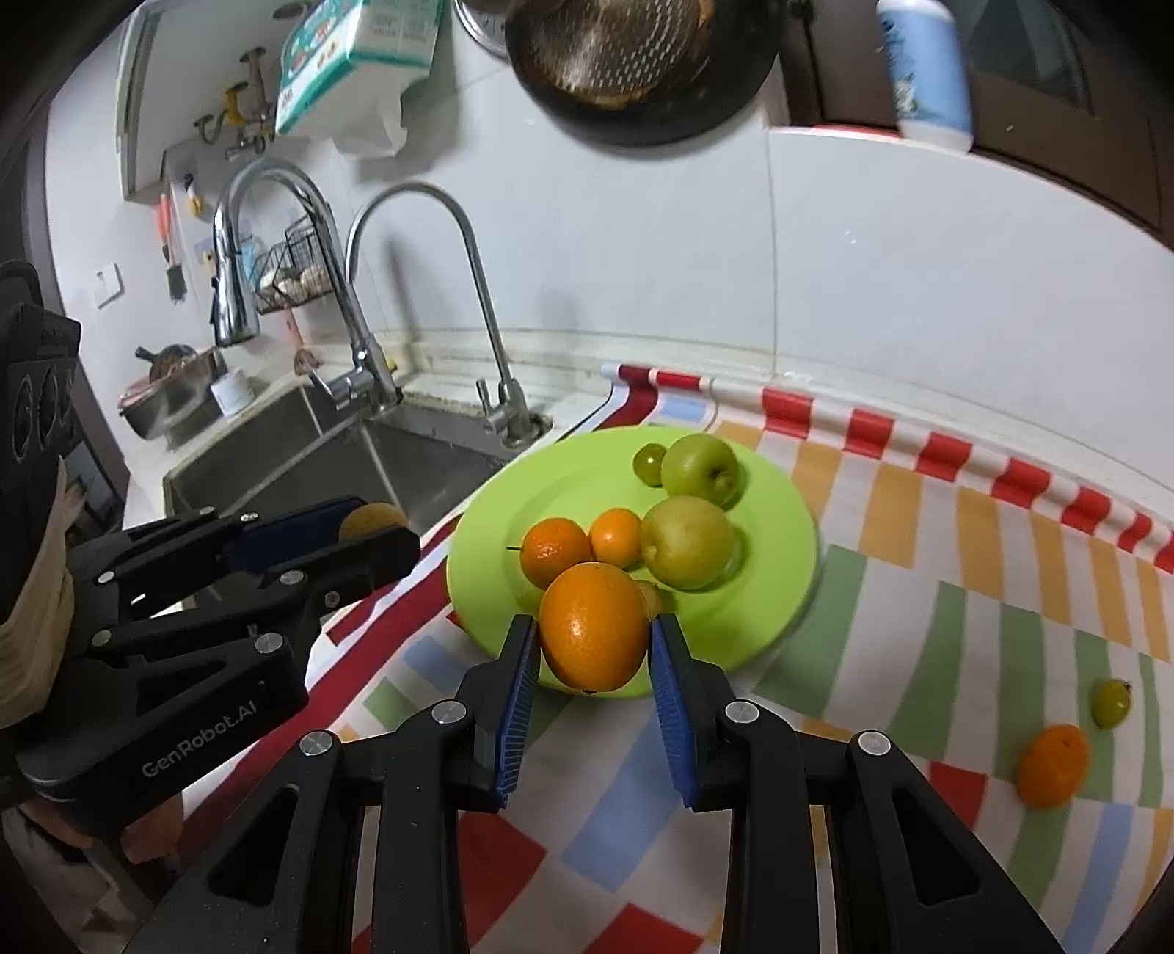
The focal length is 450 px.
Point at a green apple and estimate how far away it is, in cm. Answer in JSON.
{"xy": [698, 465], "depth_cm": 26.3}
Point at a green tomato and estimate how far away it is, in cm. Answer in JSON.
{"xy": [646, 461], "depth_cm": 30.5}
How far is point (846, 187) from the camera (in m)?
0.216
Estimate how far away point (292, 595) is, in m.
0.094
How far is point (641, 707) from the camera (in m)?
0.197
